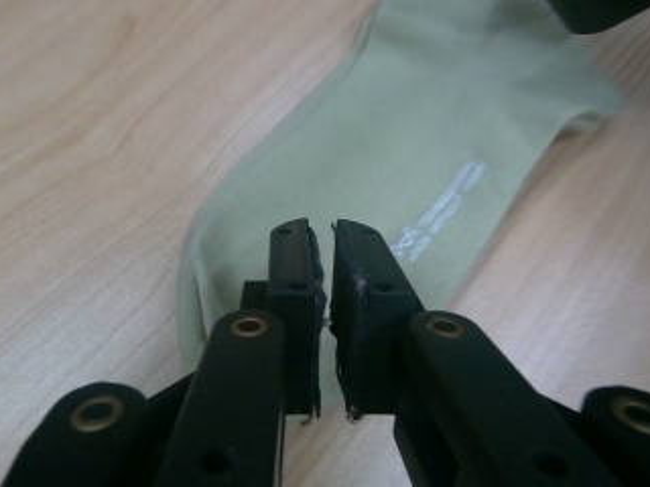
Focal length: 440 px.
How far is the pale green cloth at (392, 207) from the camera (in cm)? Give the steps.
Actual size ≈ 8.6 cm
Endpoints: (291, 117), (465, 272)
Apparent size = √((465 - 291)² + (272 - 117)²) = 233 px
Depth = focal length · actual size / apparent size = 440 · 8.6 / 233 = 16.2 cm
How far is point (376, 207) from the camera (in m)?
0.154
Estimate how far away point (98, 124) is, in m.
0.170
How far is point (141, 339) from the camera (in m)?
0.142
